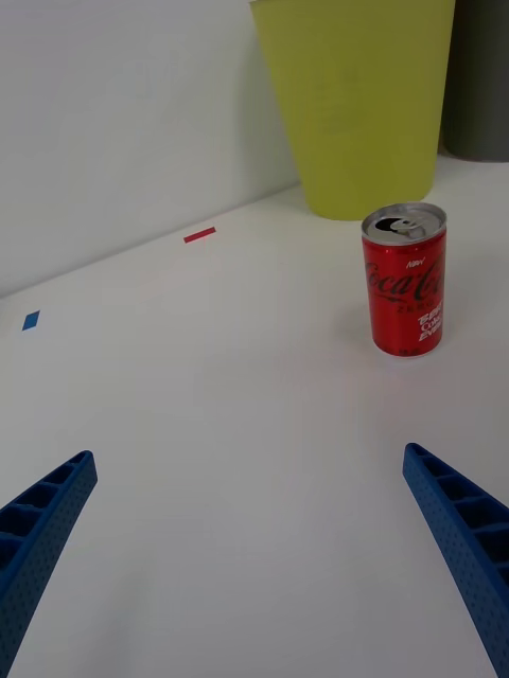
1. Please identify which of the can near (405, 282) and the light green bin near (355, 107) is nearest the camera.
The can
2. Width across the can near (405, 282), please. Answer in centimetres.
~4.9 cm
